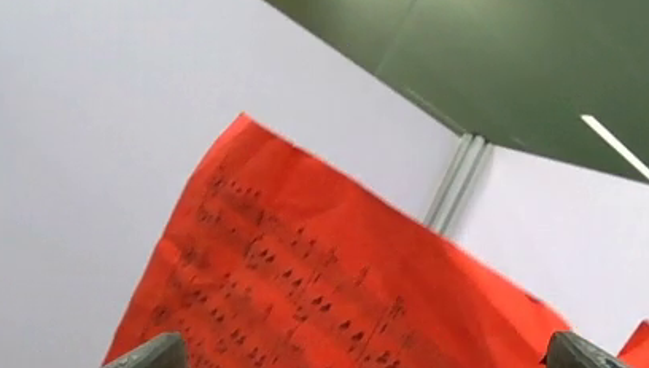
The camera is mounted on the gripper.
The real-world distance between the point at [312, 139] and the point at [568, 199] is approximately 33.0 centimeters.
Comparing the point at [155, 42] with the point at [271, 309], the object at greater depth is the point at [155, 42].
Of the point at [554, 123] and the point at [312, 139], the more remote from the camera is the point at [554, 123].
The point at [554, 123] and the point at [271, 309] are 107.8 centimeters apart.
The picture puts the point at [568, 199] at a depth of 83.2 centimeters.
